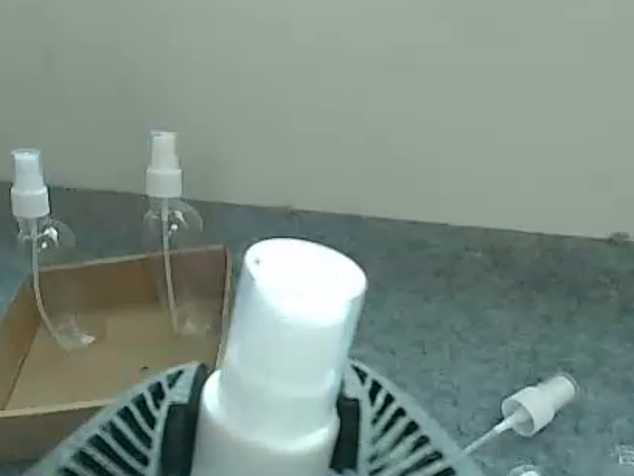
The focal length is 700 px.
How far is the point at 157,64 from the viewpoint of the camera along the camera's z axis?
0.59m

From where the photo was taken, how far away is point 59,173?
70.5cm

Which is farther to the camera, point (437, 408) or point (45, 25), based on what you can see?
point (45, 25)

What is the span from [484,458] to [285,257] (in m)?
0.29

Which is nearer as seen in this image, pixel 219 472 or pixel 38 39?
pixel 219 472

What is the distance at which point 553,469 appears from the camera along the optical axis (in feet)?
1.20

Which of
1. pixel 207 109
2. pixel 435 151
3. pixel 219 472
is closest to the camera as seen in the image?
pixel 219 472

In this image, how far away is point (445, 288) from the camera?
1.639 ft

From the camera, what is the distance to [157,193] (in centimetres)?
42.9

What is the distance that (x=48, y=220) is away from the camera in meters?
0.44

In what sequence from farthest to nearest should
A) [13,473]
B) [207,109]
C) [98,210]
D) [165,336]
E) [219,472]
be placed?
[98,210] → [207,109] → [165,336] → [13,473] → [219,472]

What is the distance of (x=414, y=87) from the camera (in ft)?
1.70

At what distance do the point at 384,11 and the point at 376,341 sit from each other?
0.23 m

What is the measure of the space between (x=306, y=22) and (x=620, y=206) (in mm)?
261

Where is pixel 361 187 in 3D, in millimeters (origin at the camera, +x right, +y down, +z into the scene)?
(37, -42, 582)

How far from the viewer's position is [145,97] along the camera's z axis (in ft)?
2.01

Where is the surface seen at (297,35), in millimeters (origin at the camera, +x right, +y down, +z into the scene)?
(-15, -152, 526)

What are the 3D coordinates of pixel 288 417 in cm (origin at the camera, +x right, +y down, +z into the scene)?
(-0.5, 2.9, 11.3)

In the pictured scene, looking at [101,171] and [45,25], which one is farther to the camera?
[101,171]

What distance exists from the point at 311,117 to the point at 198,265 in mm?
163

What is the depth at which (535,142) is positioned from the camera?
506 millimetres

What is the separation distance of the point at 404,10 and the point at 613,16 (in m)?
0.13

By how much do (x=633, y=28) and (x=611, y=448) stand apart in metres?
0.25
